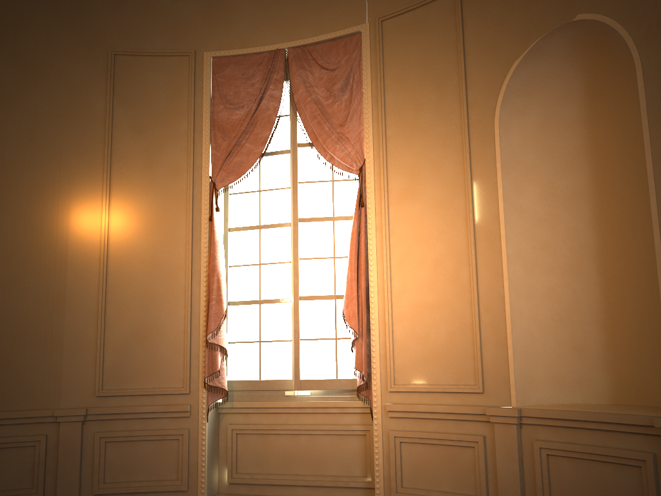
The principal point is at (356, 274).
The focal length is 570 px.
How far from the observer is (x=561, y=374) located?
359cm

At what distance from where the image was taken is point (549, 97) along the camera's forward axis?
3.79m

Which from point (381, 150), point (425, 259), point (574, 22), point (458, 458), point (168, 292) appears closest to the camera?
point (574, 22)

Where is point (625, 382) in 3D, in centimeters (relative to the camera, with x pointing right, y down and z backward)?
(161, 65, -342)

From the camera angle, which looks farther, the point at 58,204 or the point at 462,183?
the point at 58,204

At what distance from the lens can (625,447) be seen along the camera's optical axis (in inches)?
116

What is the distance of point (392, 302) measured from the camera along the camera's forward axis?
13.3ft

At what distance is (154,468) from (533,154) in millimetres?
3546

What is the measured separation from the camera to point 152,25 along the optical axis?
4.82m

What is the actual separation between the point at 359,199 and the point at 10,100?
284 centimetres

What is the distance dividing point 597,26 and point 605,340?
186cm

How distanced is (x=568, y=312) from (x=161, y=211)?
10.3 feet

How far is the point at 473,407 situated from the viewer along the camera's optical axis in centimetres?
359

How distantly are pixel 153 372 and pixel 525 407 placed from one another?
9.04 ft

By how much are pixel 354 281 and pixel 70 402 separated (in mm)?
2316

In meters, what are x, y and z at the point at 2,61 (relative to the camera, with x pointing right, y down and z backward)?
(-2.77, -1.67, -4.48)

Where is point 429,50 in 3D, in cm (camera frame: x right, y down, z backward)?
(52, -161, -412)

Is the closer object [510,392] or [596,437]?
[596,437]

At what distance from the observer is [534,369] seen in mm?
3568

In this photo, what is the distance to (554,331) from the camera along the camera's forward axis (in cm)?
363

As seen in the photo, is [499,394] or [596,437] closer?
[596,437]

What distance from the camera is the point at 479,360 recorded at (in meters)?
3.62

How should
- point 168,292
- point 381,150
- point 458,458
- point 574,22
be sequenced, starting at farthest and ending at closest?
point 168,292 → point 381,150 → point 458,458 → point 574,22
